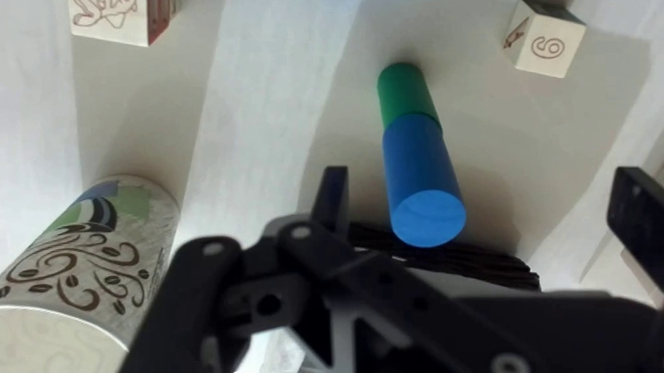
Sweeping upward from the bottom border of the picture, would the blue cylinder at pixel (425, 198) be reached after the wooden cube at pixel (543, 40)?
no
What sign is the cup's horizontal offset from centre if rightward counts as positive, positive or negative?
negative
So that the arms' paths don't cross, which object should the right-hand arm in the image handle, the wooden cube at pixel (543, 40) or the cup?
the wooden cube
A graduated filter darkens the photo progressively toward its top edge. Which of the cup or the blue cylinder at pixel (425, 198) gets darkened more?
the blue cylinder
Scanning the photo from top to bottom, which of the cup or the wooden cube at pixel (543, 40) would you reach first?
the wooden cube
